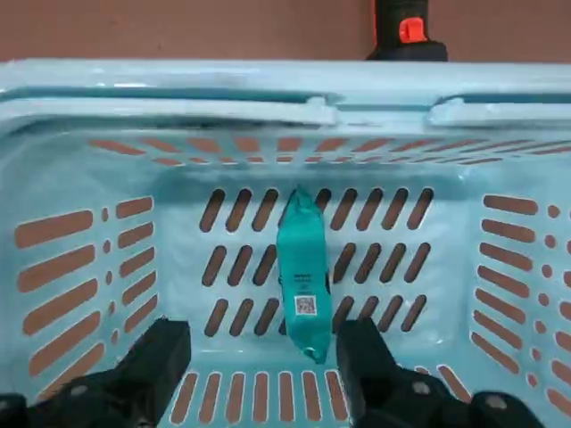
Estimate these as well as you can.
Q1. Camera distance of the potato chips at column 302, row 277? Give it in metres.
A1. 0.250 metres

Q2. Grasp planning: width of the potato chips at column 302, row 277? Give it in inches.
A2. 1.4 inches

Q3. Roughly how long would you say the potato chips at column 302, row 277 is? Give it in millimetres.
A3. 130 millimetres

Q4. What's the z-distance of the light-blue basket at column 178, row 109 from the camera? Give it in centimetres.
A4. 10.6 centimetres

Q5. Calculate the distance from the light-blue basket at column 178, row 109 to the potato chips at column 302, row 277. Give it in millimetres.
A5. 169 millimetres

